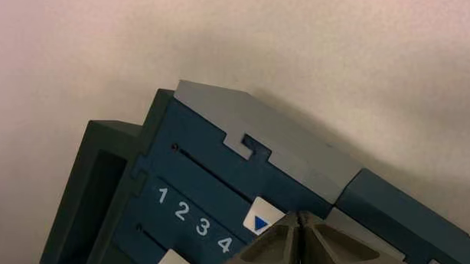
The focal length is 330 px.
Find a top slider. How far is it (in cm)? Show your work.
Position in the image: (262, 216)
Edges: (252, 232), (271, 204)
Span in pixels = √((271 - 252)² + (232 - 204)²) = 34 px
Real span ≈ 1.5 cm
Distance = focal length · real span / span in pixels = 330 · 1.5 / 34 = 14.6 cm
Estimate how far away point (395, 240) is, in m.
0.138
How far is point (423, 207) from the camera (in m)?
0.195
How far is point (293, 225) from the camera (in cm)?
12.1
